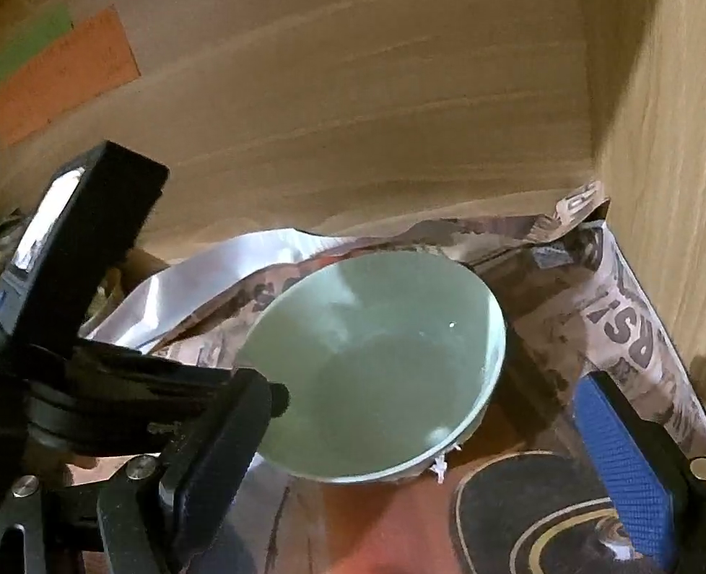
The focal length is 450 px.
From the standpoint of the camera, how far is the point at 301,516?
21.0 cm

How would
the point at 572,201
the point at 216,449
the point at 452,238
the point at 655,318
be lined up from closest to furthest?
1. the point at 216,449
2. the point at 655,318
3. the point at 572,201
4. the point at 452,238

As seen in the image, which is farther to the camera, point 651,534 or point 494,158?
point 494,158

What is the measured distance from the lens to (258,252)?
1.210ft

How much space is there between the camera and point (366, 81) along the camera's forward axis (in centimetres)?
26.9

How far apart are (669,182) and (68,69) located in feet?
1.379

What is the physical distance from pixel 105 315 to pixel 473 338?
0.310 m

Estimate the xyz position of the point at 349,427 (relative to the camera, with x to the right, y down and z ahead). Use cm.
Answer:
(-0.4, 7.8, 24.2)

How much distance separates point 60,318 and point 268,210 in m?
0.242

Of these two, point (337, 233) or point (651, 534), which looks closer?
point (651, 534)

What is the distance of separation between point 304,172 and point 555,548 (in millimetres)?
286

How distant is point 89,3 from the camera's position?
0.243 meters

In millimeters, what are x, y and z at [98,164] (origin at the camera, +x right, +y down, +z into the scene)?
(-84, -37, 124)

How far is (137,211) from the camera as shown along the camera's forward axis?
0.137 m

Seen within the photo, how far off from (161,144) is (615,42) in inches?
12.71

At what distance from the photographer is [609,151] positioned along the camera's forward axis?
229 mm

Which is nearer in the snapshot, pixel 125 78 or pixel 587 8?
pixel 587 8

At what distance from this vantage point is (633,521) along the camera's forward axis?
66mm

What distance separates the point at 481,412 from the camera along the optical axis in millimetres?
180

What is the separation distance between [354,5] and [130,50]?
172mm

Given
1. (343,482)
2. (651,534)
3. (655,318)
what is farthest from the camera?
(655,318)

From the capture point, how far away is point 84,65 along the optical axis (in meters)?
0.278

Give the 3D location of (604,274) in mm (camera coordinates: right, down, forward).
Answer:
(171, -7, 269)
